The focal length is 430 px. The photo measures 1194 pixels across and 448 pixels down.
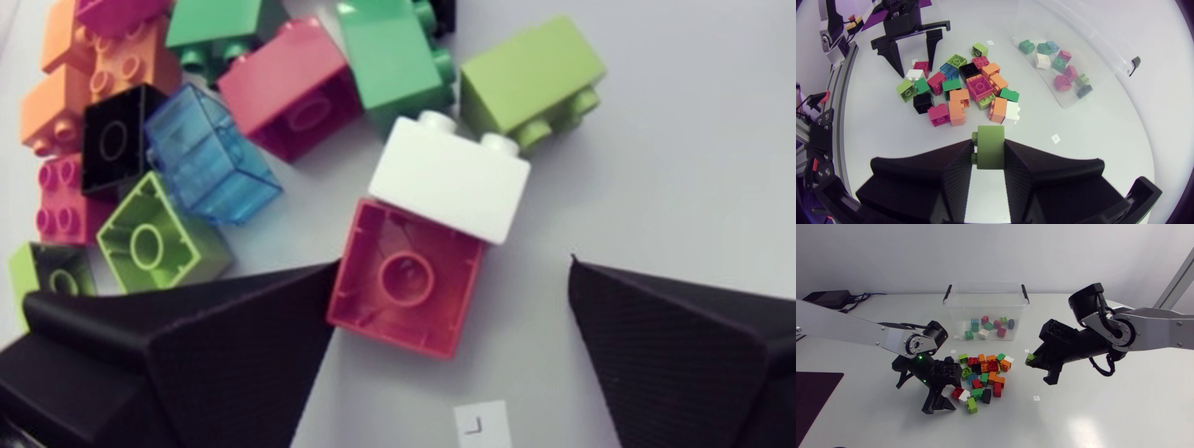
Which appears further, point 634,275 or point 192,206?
point 192,206

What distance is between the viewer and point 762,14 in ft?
0.36

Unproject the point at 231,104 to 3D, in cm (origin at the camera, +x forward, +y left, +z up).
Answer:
(9.9, 4.2, 2.8)

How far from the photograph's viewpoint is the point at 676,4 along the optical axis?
0.12 m

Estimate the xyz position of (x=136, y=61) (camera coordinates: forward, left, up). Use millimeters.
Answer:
(116, 90, 49)

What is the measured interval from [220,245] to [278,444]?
0.224 ft

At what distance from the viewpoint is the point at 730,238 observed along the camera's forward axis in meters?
0.11

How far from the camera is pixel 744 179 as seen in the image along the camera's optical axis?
110mm

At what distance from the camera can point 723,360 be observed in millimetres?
45

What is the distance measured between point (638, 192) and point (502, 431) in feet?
0.28

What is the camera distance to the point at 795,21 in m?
0.11

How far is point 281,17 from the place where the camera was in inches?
4.59

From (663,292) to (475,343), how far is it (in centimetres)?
6.3

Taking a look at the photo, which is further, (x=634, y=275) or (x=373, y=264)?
(x=373, y=264)

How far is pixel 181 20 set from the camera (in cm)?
10.4

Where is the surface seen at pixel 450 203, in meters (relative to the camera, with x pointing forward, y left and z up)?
(0.091, -0.011, 0.004)

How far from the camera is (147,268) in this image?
0.11 meters

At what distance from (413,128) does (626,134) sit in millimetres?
72

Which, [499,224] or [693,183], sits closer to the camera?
[499,224]

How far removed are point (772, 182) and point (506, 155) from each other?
4.28 inches

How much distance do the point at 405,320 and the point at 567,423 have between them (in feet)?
0.20
